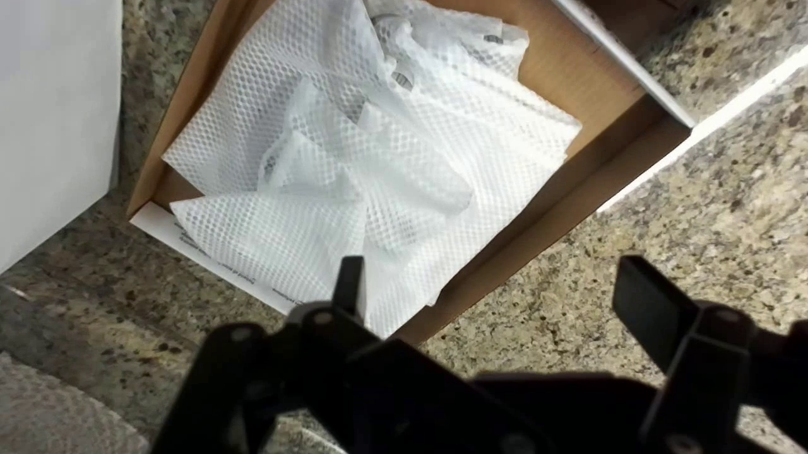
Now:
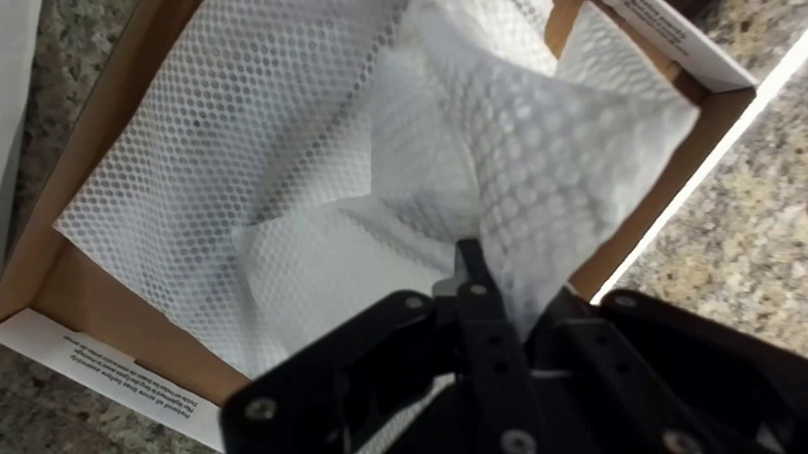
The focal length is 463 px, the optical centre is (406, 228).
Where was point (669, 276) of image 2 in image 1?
[599, 239]
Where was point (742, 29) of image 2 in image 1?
[705, 54]
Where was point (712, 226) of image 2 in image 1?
[642, 209]
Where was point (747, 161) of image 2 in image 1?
[684, 164]
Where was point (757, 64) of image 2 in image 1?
[711, 87]
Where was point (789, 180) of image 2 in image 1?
[719, 184]
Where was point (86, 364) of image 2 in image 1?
[173, 235]
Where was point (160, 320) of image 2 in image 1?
hidden
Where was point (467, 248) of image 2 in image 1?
moved
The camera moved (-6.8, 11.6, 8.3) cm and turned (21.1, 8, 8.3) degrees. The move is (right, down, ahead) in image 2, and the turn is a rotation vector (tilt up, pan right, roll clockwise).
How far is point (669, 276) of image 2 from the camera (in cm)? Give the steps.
Same point in image 1: (599, 239)
Lens distortion: small
Without the rotation = (599, 239) rotated by (-21.1, -8, -8.3) degrees = (549, 389)
Disparity in x = 549 − 669 = -120 px
Pixels from centre = 549 − 406 = 143 px
Depth = (focal length × move right − pixels from centre × move ahead) ÷ disparity = (463 × (-6.8) − 143 × 8.3) ÷ (-120) = (-3148.4 − 1186.9) ÷ (-120) = -4335.3 ÷ (-120) = 36.1 cm
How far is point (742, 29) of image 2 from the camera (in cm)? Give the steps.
Same point in image 1: (705, 54)
Lens distortion: small
Without the rotation = (705, 54) rotated by (-21.1, -8, -8.3) degrees = (590, 207)
Disparity in y = 207 − 29 = 178 px
Pixels from centre = 207 − 228 = -21 px
Depth = (focal length × move down − pixels from centre × move ahead) ÷ disparity = (463 × 11.6 − (-21) × 8.3) ÷ 178 = (5370.8 − (-174.3)) ÷ 178 = 5545.1 ÷ 178 = 31.2 cm
